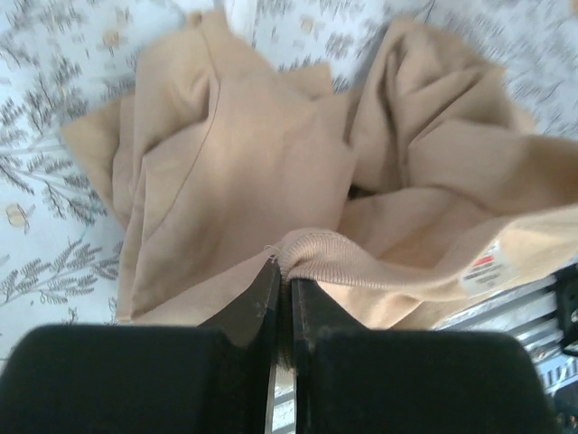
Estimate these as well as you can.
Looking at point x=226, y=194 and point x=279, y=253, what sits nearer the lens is point x=279, y=253.
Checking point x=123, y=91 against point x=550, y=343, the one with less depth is point x=123, y=91.
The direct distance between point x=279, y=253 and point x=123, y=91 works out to 7 in.
